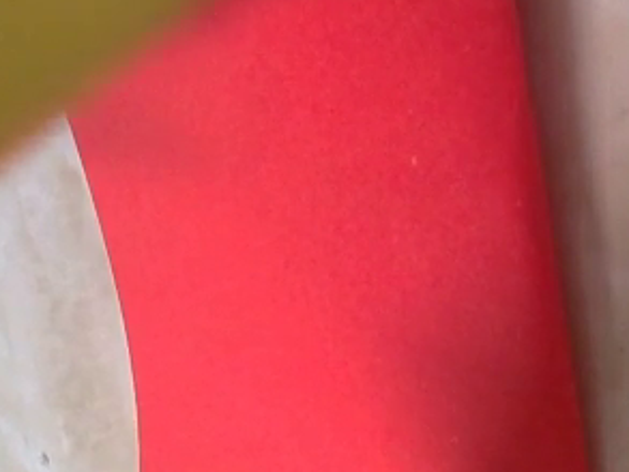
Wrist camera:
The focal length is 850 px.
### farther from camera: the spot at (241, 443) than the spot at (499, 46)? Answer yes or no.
yes

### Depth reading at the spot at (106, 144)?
13.5 centimeters

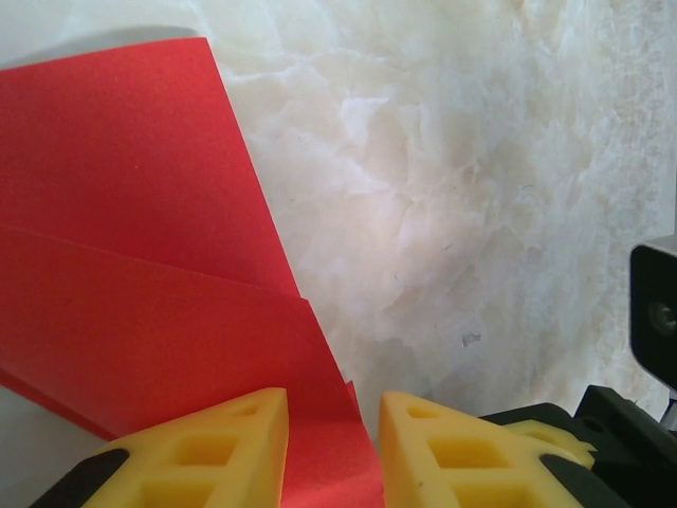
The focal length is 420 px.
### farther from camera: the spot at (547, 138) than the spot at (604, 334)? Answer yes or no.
no

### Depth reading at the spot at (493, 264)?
18.5 centimeters

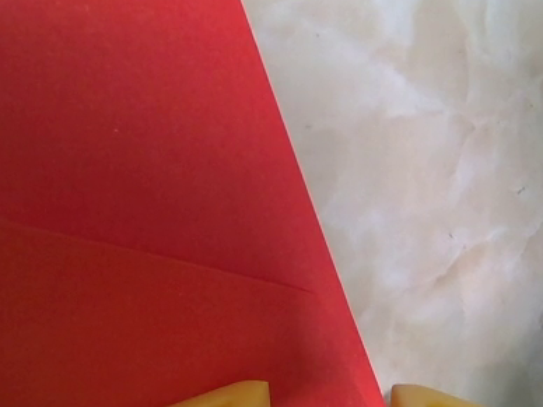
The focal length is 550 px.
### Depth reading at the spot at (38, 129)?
7.0 centimeters

